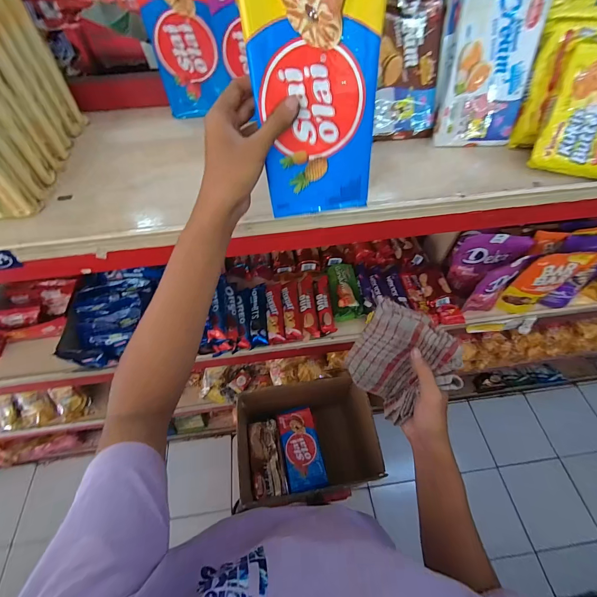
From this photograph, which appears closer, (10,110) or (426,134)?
(10,110)

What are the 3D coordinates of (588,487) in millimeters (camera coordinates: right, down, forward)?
(1443, 943, 1485)

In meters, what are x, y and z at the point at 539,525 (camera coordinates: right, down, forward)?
(1.007, 0.949, 1.245)

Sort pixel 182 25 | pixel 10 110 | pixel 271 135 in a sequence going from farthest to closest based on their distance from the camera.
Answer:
pixel 182 25
pixel 10 110
pixel 271 135

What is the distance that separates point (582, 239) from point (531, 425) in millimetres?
1187

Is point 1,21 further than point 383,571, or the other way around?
point 1,21

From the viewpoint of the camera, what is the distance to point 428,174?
479mm

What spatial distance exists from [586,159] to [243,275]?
0.724 m

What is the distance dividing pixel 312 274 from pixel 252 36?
0.635m

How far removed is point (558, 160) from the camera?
0.449 m

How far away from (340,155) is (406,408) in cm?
31.1

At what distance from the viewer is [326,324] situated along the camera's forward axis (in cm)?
74.6

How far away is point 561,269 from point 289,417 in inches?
32.97

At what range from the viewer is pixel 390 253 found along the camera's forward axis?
0.834 metres

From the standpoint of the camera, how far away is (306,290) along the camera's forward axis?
812 mm

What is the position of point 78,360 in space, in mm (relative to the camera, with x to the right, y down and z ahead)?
(-501, 141, 679)

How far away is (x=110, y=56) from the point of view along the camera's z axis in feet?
1.899

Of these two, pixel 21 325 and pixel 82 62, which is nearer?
pixel 82 62

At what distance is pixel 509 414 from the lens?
149.7 cm

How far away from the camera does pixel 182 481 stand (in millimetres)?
1318

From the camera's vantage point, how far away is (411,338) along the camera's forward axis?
1.240 ft

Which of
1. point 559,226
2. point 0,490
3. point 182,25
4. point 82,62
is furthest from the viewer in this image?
point 0,490

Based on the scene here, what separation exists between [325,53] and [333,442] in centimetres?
109.3
